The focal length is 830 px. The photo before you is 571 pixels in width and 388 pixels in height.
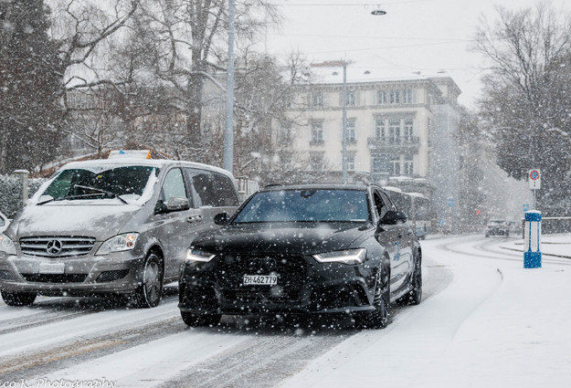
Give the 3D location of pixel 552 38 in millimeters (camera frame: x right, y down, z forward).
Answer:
(16916, -9848, 52409)

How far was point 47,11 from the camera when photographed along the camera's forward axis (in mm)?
33207

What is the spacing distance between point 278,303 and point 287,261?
39 cm

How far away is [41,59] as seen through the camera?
1205 inches

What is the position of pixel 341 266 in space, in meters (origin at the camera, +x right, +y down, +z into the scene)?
(0.51, 0.66, 7.59)

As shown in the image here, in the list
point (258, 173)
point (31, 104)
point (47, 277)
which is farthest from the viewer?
point (258, 173)

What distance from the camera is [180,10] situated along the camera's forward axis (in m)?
32.5

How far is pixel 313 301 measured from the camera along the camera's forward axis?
24.6 ft

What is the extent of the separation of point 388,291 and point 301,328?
946mm

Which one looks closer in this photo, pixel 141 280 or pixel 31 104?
pixel 141 280

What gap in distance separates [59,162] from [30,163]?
1267 millimetres

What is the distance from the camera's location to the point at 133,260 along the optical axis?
9614mm

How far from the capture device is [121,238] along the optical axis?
9598 millimetres

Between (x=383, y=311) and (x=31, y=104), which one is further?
(x=31, y=104)

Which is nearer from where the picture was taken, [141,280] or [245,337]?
[245,337]

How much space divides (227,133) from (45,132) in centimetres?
1397

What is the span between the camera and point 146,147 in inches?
1303

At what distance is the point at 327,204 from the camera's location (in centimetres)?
906

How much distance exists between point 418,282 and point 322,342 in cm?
367

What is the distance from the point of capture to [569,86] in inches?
2069

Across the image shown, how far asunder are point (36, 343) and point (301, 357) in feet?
7.90

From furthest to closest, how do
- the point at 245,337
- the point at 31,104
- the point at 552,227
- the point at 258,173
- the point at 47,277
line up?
the point at 552,227 > the point at 258,173 > the point at 31,104 > the point at 47,277 > the point at 245,337

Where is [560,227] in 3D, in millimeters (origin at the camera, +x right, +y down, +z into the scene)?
(17999, 2213, 54091)
